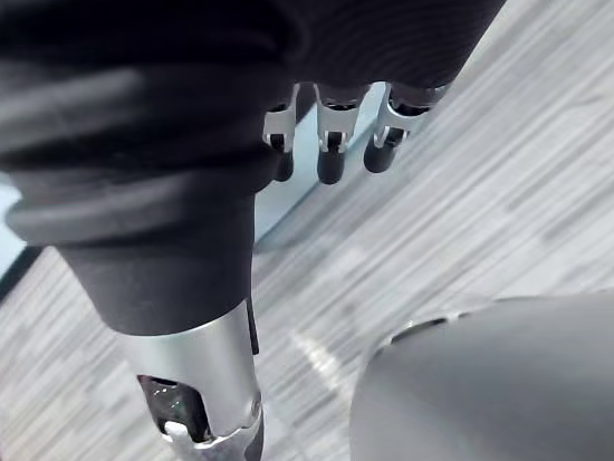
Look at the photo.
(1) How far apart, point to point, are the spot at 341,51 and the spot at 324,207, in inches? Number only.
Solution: 22.1
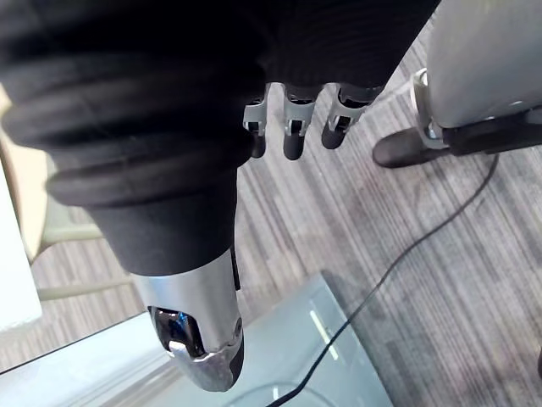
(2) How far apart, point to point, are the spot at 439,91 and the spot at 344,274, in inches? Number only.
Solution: 18.3
